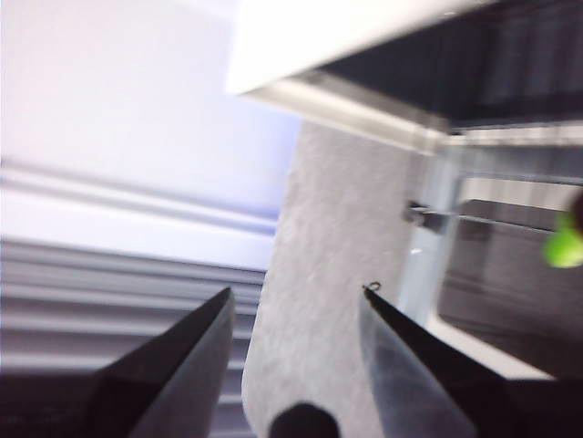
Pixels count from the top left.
Left or right of the claw is the green cap at 565,245? Right
wrist view, how much up or down to line the jaws with the green cap at 565,245? Up by 3 mm
How much farther forward along the tool axis is the green cap at 565,245 than the fingertips? 32 mm
